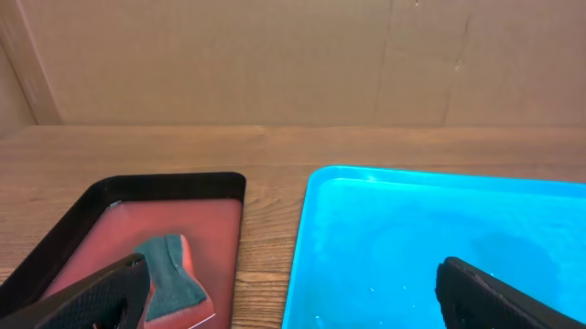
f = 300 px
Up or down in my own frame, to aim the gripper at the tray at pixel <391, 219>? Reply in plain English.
It's down in the gripper's frame.
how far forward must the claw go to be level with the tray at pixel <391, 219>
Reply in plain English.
Estimated 8.7 in.
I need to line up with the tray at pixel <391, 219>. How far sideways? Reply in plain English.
Probably 4.6 in to the right.
